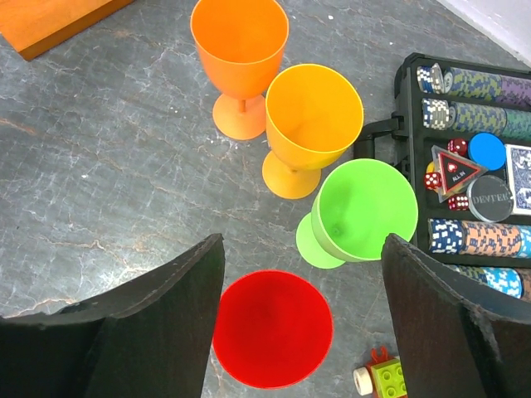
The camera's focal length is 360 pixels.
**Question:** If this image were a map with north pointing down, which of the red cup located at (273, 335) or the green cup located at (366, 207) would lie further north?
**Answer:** The red cup

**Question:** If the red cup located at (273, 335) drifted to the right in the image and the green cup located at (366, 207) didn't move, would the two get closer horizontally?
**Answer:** Yes

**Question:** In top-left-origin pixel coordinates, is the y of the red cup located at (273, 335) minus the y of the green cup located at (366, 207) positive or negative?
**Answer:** Positive

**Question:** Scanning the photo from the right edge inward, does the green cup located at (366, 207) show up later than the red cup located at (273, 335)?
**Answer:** No

